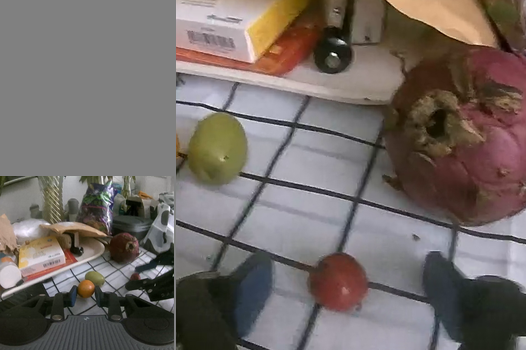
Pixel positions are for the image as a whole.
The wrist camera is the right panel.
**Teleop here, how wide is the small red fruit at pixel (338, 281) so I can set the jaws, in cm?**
2.2 centimeters

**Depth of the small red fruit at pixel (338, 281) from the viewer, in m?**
0.146 meters

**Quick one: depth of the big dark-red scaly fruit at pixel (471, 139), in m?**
0.140 meters

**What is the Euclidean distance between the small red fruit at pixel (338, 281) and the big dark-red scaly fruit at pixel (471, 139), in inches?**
2.7 inches

